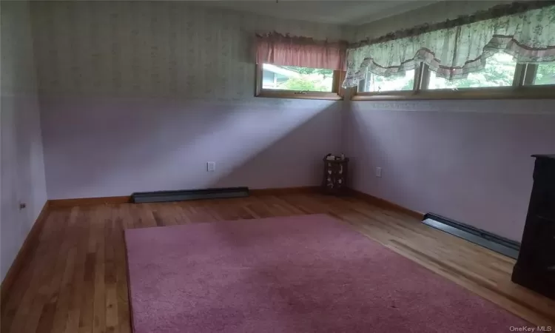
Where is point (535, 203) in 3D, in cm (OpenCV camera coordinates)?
(153, 22, 210)

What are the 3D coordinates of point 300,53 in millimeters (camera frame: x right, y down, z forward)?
(263, -1315, 4145)

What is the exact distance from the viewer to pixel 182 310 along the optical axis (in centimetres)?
181

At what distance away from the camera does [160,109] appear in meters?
3.79

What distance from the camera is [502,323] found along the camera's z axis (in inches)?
69.9

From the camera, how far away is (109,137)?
364cm

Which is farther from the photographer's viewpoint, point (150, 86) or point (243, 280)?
point (150, 86)

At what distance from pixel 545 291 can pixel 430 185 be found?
4.84ft

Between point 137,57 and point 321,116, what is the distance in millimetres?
2227

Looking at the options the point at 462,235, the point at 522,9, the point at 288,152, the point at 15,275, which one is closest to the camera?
the point at 15,275

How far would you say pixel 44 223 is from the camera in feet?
10.1

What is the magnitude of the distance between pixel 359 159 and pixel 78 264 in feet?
10.5

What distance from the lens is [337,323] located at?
1.74 metres

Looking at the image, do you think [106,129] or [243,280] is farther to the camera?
[106,129]

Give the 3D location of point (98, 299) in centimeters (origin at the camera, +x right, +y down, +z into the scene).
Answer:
(-97, 72, 192)

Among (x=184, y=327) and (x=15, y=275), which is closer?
(x=184, y=327)

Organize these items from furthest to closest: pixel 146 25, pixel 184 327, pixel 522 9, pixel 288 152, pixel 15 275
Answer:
pixel 288 152 > pixel 146 25 > pixel 522 9 > pixel 15 275 > pixel 184 327

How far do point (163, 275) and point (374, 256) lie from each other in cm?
144

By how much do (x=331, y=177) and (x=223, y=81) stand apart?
68.1 inches

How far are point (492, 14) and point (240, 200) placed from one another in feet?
9.60

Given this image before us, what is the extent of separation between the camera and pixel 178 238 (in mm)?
2781

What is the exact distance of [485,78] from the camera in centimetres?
292

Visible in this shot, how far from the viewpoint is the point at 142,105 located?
3.71 metres
